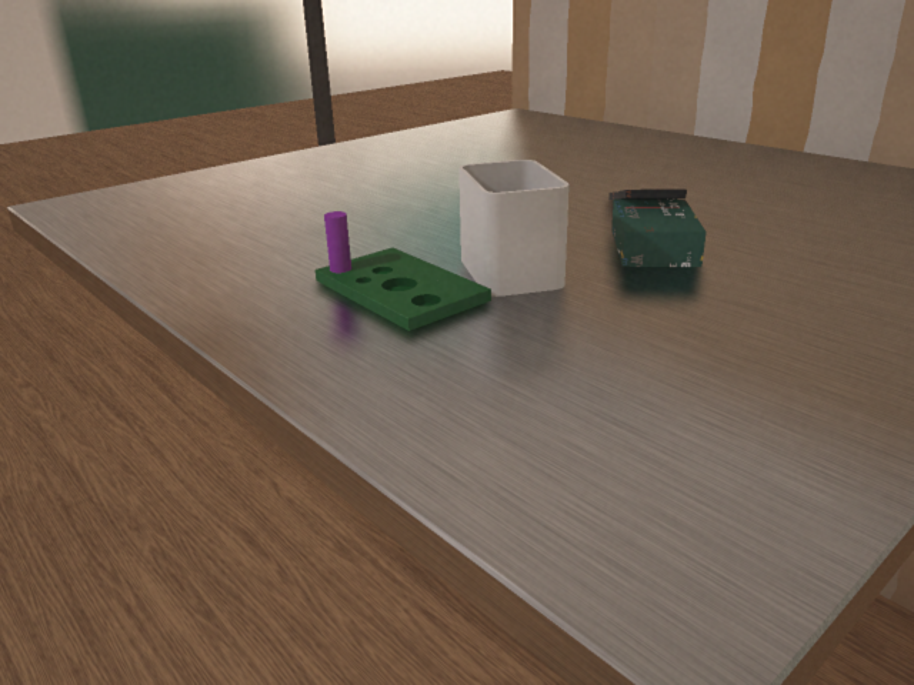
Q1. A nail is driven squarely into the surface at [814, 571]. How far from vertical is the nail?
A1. 0°

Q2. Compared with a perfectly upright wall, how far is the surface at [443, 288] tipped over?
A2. 89°

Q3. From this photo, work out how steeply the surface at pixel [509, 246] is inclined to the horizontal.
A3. 90°

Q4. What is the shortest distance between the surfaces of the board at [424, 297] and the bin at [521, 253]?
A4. 5 mm

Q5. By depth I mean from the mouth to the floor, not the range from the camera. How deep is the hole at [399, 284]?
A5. 7 mm

